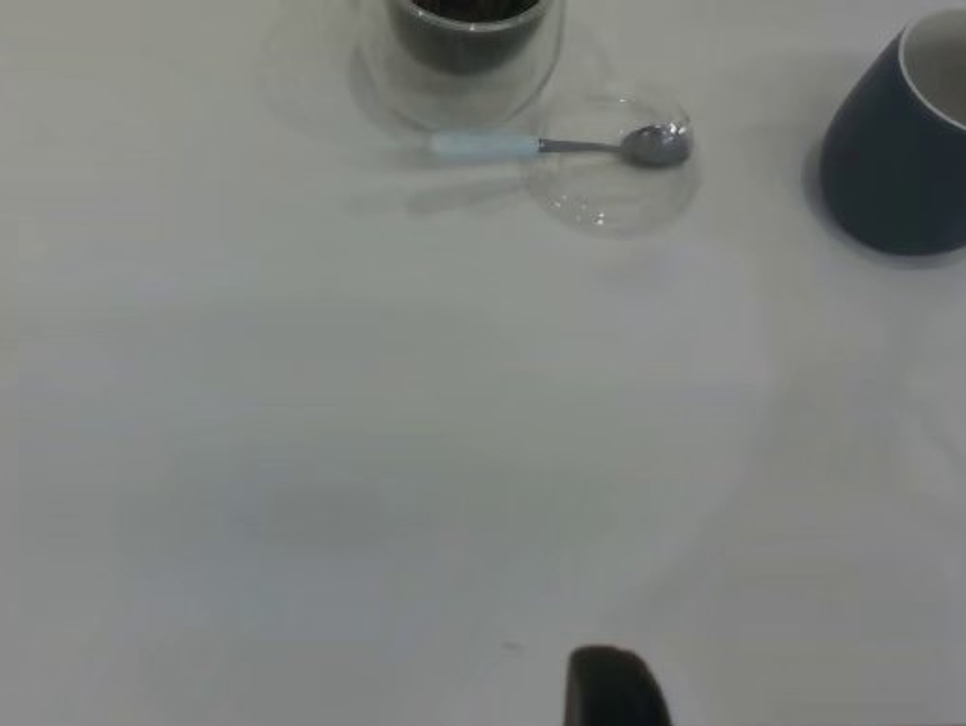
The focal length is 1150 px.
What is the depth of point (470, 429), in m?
0.518
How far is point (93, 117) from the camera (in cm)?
57.6
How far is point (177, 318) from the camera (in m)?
0.532
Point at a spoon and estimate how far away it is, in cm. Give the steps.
Location: (653, 145)
Opposite edges: (431, 144), (692, 144)
Span in pixels = 692 - 431 = 261 px
Physical span ≈ 13.2 cm
Depth = focal length × physical span / span in pixels = 1150 × 13.2 / 261 = 58.2 cm
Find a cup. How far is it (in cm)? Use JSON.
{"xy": [899, 168], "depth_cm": 52.4}
